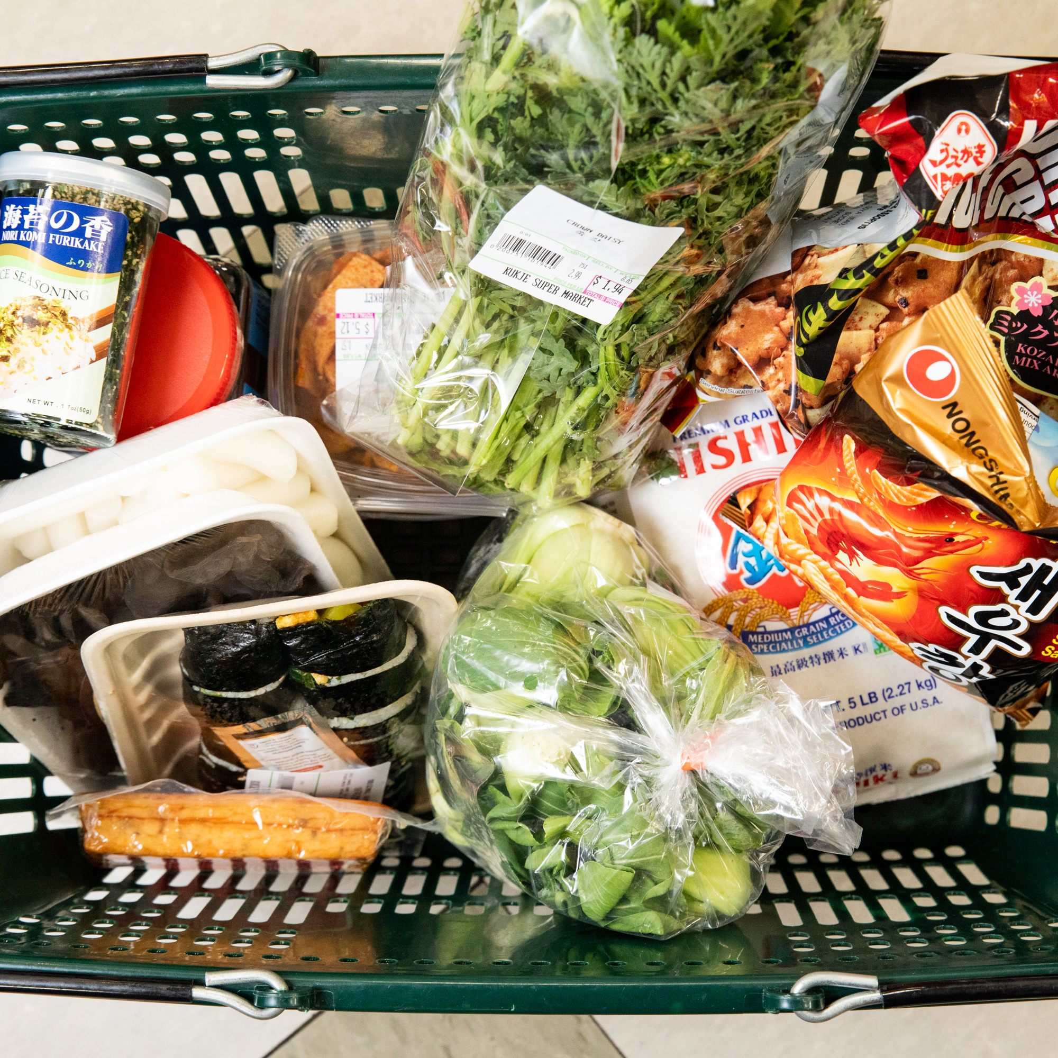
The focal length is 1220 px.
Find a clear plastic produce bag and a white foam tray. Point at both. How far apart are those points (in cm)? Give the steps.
Clear plastic produce bag: pixel (620, 739), depth ≈ 41.8 cm
White foam tray: pixel (156, 676), depth ≈ 48.4 cm
Difference in the image plane ≈ 18.0 cm
Depth difference = 48.4 - 41.8 = 6.6 cm
Distance = √(difference in the image plane² + depth difference²) = √(18.0² + 6.6²) = 19.2 cm
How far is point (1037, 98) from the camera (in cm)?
38.2
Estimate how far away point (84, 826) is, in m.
0.495
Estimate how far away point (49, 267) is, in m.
0.421
